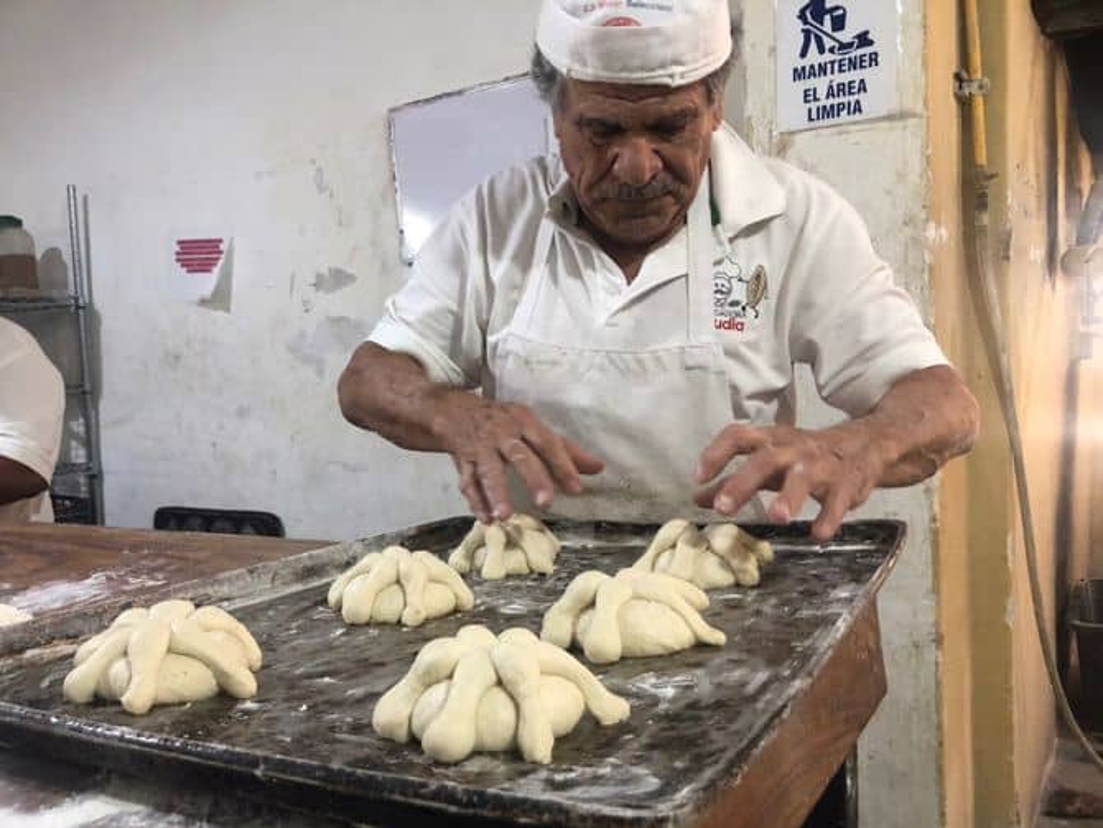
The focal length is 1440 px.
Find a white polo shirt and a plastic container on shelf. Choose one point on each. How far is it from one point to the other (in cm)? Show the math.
White polo shirt: pixel (593, 303), depth ~ 174.3 cm
Plastic container on shelf: pixel (15, 254), depth ~ 330.1 cm
Gap across the image ~ 123.8 cm
Depth gap = 330.1 - 174.3 = 155.8 cm
Total distance = sqrt(gap across the image**2 + depth gap**2) = sqrt(123.8**2 + 155.8**2) = 199.0 cm
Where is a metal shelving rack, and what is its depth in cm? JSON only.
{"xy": [78, 377], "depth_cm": 344.9}
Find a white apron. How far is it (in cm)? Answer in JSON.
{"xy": [626, 397], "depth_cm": 171.8}
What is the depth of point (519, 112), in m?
2.510
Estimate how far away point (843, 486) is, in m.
1.419
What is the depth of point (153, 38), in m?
3.104
